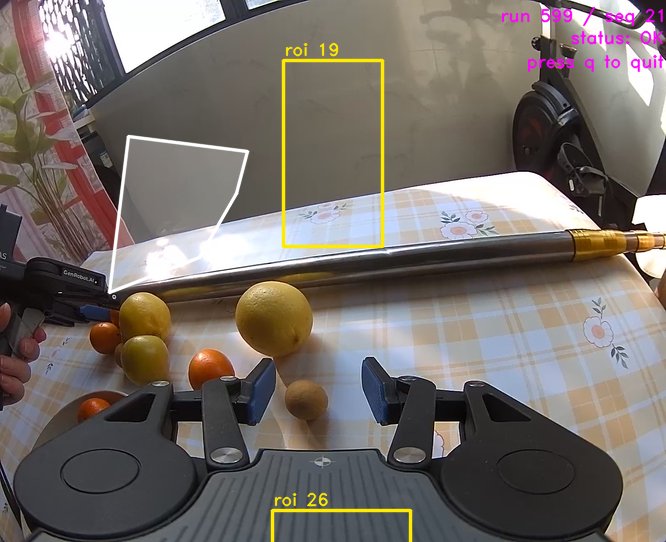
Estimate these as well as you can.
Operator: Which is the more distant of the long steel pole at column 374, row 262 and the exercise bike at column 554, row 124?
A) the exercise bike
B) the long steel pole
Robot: A)
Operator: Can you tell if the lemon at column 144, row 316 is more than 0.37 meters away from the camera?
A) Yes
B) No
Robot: B)
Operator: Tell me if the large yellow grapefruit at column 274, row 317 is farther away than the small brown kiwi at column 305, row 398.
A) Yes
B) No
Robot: A)
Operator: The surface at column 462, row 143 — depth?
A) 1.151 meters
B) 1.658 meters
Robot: A)
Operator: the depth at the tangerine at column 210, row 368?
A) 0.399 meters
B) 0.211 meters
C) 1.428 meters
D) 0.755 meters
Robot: B)
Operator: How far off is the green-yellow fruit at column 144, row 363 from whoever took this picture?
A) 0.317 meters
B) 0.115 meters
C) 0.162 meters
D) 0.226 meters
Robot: D)
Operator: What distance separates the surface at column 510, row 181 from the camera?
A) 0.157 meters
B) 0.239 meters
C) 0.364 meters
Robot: C)
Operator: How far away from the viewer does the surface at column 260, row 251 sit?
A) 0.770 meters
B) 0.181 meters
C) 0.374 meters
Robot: C)
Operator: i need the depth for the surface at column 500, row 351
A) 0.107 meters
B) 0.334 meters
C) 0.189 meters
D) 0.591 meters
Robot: C)
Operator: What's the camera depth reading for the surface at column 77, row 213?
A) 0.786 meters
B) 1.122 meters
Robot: A)
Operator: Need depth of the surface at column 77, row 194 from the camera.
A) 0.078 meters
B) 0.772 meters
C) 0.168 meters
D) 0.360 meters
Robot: B)
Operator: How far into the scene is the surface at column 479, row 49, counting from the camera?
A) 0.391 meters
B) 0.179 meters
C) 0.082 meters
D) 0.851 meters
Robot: D)
